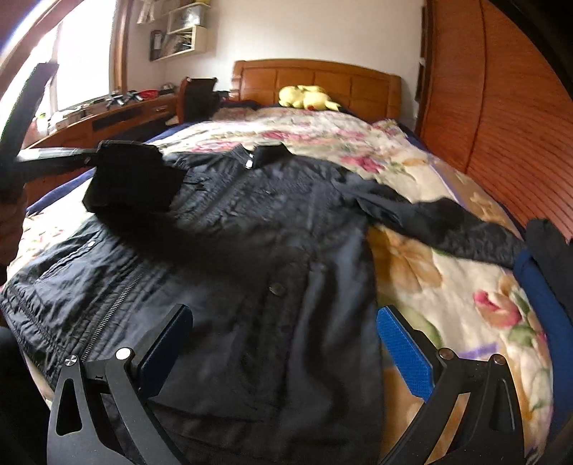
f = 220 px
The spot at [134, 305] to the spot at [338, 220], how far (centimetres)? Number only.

31.6

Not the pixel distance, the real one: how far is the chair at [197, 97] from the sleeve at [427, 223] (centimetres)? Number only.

156.8

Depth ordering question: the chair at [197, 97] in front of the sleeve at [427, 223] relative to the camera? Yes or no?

no

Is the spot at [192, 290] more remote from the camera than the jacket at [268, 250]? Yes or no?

no

